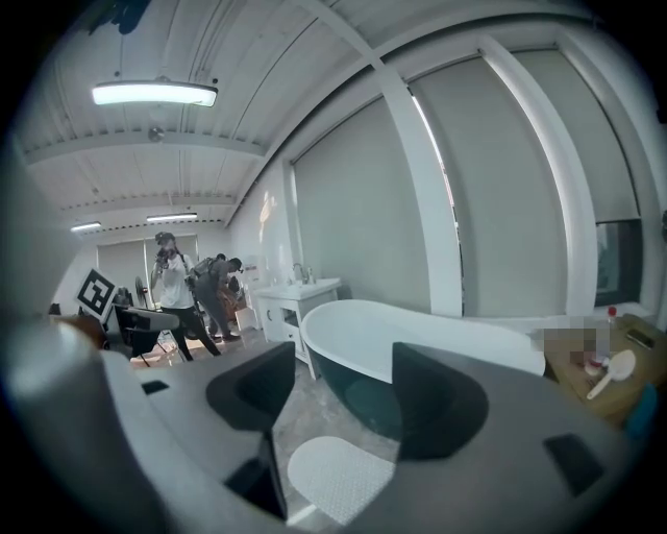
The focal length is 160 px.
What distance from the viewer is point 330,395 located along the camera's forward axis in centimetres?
99.8

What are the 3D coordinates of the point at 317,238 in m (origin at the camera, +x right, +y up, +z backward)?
(-0.253, 0.338, -1.876)

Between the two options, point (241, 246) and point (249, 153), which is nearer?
point (249, 153)

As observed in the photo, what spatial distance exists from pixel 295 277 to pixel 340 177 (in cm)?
133.1

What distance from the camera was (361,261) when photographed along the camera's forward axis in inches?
58.98

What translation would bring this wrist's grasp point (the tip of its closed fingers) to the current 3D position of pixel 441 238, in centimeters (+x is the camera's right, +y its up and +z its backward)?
(66.7, 23.1, -78.6)

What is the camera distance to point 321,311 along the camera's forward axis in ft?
3.646

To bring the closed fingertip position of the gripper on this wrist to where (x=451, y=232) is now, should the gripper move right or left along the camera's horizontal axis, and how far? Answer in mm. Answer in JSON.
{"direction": "right", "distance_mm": 714}

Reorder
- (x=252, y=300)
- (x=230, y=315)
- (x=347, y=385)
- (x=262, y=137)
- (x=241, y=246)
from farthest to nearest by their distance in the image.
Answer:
(x=241, y=246), (x=230, y=315), (x=252, y=300), (x=262, y=137), (x=347, y=385)

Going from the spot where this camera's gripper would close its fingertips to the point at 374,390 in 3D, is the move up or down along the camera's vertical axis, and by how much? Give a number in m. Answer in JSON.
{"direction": "down", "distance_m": 0.439}

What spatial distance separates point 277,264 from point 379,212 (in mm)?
1700

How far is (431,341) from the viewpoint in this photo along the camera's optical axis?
0.881m

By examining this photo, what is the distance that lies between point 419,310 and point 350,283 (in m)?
0.718

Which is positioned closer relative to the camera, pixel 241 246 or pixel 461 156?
pixel 461 156

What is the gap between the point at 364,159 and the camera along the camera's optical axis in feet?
4.306

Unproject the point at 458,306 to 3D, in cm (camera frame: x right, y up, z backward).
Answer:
(77.4, -25.9, -85.4)

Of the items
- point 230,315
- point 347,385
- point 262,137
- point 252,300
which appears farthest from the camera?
point 230,315

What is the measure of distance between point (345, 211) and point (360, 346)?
4.094 ft

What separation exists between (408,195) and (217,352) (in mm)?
2414

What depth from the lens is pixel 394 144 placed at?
1.099m

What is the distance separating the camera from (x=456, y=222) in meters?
0.929

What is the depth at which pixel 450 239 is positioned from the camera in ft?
2.799

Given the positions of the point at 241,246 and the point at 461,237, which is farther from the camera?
the point at 241,246

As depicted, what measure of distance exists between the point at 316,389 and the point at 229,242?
502.3 cm

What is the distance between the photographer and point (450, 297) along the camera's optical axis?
883mm

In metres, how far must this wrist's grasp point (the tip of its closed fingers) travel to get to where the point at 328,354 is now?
0.649

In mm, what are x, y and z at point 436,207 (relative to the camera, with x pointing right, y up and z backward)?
(633, 383, -885)
